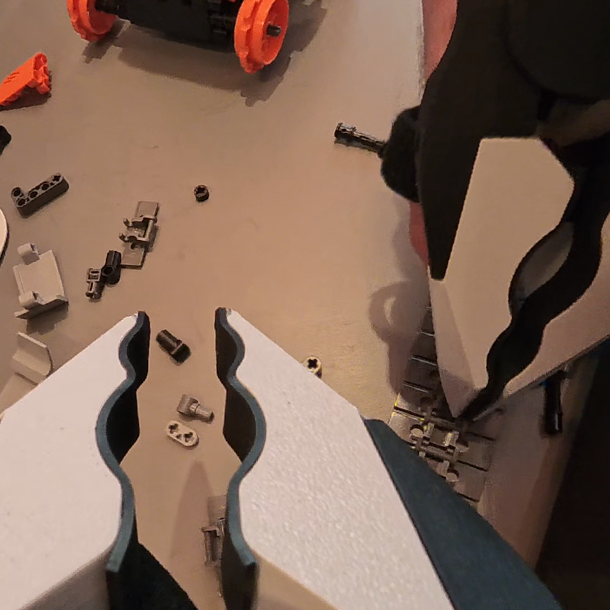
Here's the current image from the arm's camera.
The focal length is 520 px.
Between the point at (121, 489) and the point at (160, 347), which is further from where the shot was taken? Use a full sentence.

Of the pair the point at (160, 347) and the point at (121, 489), the one farther out is the point at (160, 347).

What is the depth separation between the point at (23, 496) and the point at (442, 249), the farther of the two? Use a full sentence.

The point at (442, 249) is more remote from the camera than the point at (23, 496) by 99 millimeters.

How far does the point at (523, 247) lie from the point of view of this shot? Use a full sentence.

Looking through the camera, the point at (523, 247) is about 166 millimeters away.

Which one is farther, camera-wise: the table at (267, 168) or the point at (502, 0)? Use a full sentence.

Looking at the table at (267, 168) and the point at (502, 0), the one further back is the table at (267, 168).

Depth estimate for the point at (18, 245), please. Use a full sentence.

From the lens, the point at (18, 245) is about 269 millimeters away.

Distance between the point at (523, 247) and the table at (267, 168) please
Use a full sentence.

The 3D distance between the point at (523, 247) and the table at (267, 168) comes to 150 millimeters.

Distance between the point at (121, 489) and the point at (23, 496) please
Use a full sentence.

The 3D distance between the point at (121, 489) and the point at (23, 496) comes to 15 millimeters.

